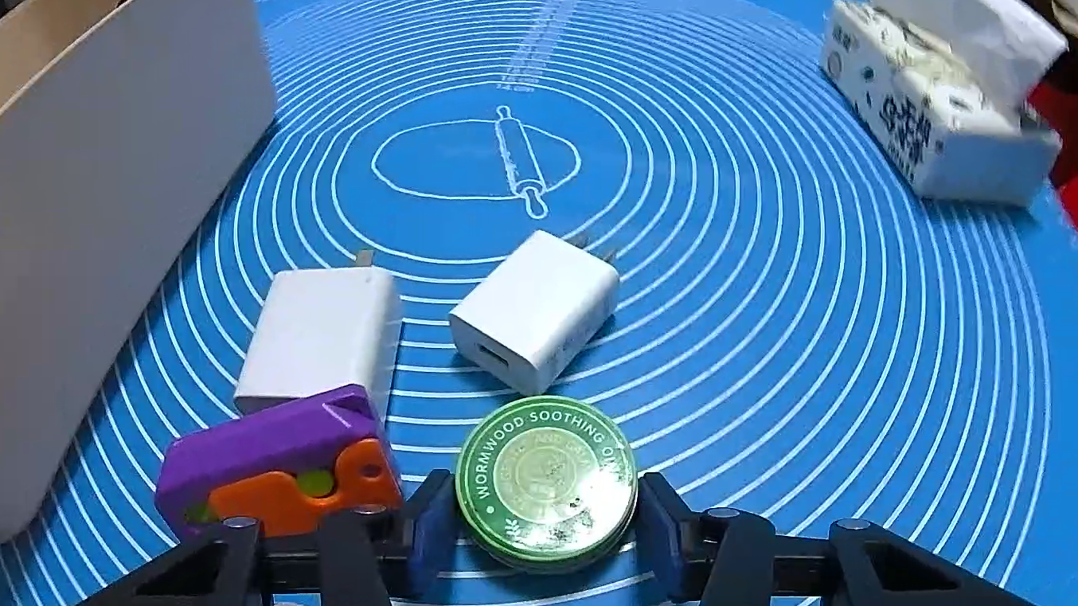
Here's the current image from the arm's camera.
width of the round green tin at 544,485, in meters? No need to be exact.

~0.04 meters

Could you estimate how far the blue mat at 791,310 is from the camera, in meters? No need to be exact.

~0.20 meters

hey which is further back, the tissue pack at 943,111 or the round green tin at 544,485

the tissue pack

